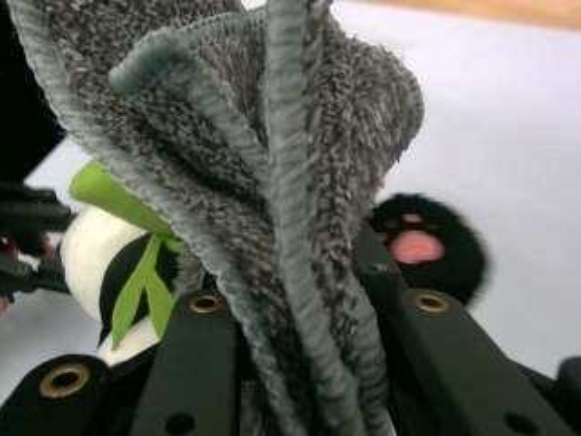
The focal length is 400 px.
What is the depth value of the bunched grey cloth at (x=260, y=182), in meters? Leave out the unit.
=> 0.074
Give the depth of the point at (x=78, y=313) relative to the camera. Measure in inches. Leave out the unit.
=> 13.0
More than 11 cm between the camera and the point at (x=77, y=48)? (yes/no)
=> No.
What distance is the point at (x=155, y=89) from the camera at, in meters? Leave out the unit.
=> 0.073
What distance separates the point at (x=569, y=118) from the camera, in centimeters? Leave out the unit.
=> 24.0
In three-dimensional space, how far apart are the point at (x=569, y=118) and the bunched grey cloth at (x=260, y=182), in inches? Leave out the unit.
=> 9.5
